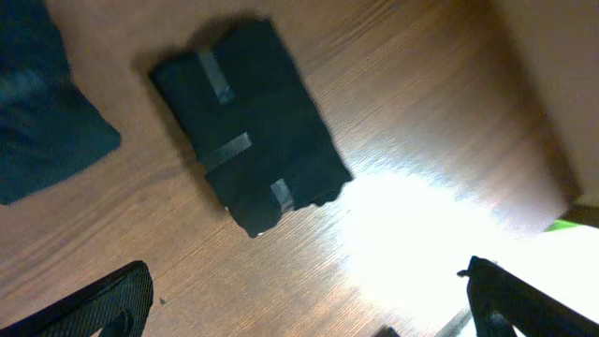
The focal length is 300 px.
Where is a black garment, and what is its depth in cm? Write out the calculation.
Pixel: (258, 112)
Edges: (197, 157), (310, 99)
Span in the image = sqrt((310 - 197)^2 + (157 - 99)^2) = 127 px
Real span ≈ 11.5 cm
Depth = focal length * real span / span in the image = 300 * 11.5 / 127 = 27.2 cm
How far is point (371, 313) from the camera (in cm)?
37.9
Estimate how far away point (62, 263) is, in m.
0.290
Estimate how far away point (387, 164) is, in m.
0.361
